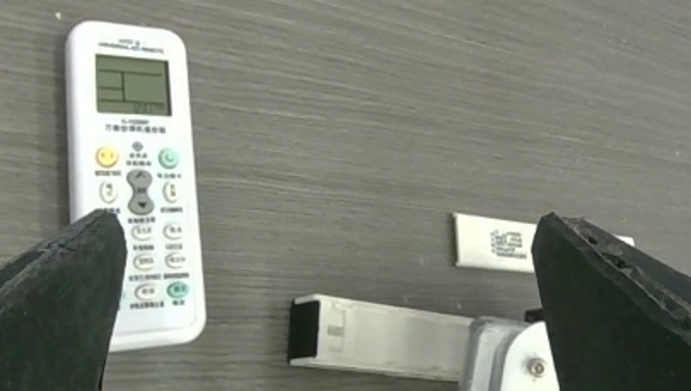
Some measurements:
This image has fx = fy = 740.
Does pixel x=376, y=89 sit beyond the 80 cm mark from the camera? True or false? Answer: false
What's the straight distance from pixel x=613, y=284 over to pixel x=493, y=67? Answer: Close to 35.7 cm.
Report the depth value at pixel x=239, y=43. Answer: That's 35.7 cm.
How far away from the viewer does pixel x=493, y=67 sit? Answer: 45.1 cm from the camera.
